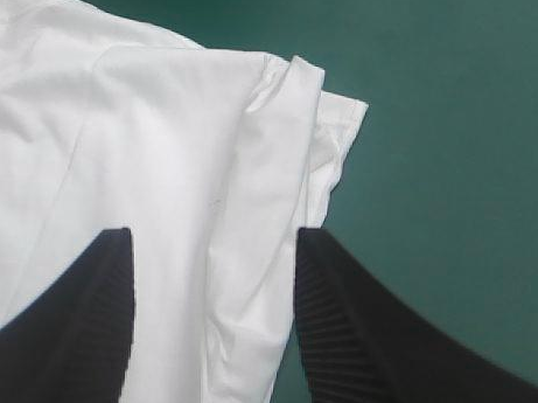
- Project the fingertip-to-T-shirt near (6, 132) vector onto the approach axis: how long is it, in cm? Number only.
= 28.3
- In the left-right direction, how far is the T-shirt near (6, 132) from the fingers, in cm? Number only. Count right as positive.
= -14.4
